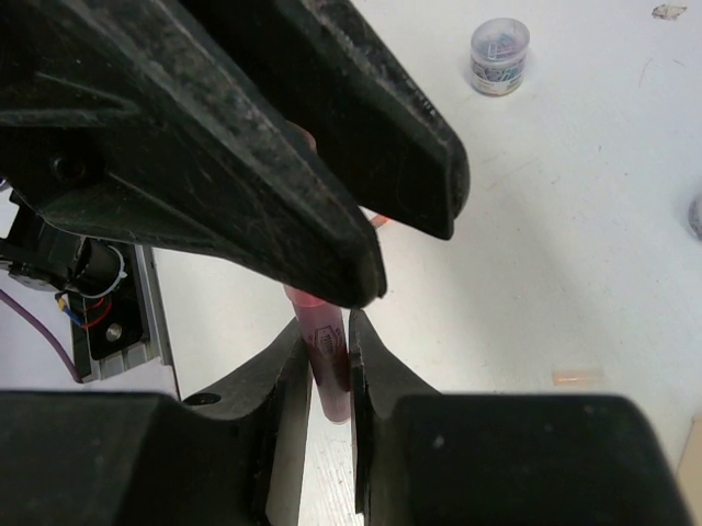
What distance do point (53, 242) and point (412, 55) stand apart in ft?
1.475

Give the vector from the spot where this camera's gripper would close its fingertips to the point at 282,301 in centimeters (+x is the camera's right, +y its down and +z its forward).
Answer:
(-6.7, 1.8, 30.6)

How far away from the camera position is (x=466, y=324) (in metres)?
0.403

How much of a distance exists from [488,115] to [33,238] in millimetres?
472

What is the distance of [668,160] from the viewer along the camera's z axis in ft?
1.351

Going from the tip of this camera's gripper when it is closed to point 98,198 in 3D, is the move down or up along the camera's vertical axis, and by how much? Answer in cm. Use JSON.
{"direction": "up", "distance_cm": 3.2}

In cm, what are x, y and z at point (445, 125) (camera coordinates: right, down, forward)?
(1.5, -2.2, 6.6)

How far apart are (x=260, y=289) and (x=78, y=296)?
0.209m

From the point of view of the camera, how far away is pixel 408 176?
0.069m

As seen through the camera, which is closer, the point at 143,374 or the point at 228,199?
the point at 228,199

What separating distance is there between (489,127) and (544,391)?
0.281 meters

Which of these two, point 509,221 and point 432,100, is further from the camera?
point 432,100

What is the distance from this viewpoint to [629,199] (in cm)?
40.8

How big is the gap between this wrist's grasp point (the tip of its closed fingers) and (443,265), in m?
0.296

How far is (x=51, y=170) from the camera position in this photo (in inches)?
3.49

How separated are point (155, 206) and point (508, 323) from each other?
36.2cm

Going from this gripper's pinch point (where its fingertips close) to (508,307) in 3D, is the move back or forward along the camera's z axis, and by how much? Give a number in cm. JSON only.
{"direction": "forward", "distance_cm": 25.0}

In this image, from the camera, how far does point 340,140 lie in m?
0.074

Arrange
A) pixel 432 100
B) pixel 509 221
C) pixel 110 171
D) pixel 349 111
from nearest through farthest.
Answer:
pixel 349 111, pixel 110 171, pixel 509 221, pixel 432 100

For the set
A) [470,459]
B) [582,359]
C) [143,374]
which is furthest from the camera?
[143,374]

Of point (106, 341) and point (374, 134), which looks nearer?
point (374, 134)

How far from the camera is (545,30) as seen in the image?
19.60 inches

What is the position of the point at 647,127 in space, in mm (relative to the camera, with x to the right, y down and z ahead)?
(299, -143, 429)

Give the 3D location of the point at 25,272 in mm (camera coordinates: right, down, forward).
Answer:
(-296, 3, 386)

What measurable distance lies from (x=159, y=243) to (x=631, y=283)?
16.28 inches

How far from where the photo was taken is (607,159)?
427 millimetres

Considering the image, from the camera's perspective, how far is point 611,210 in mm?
408
